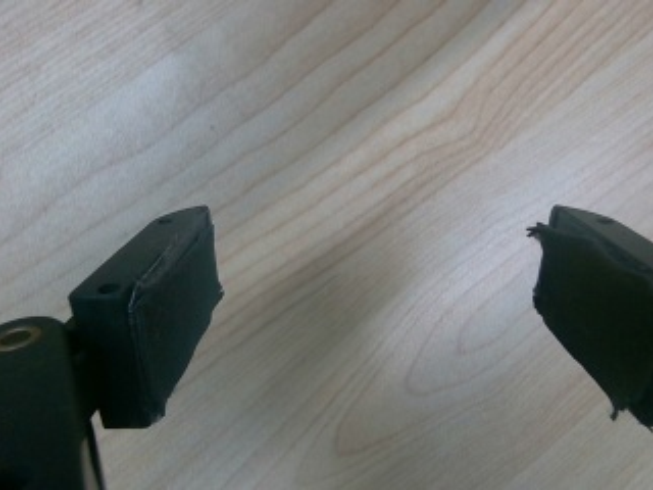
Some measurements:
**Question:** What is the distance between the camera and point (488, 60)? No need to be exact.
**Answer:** 6in from the camera.

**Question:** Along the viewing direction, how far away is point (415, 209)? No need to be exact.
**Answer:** Approximately 6in.

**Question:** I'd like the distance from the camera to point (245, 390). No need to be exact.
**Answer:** I'd say 5in.

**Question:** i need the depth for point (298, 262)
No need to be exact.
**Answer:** It's roughly 6in from the lens.

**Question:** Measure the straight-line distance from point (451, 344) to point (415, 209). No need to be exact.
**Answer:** About 2in apart.

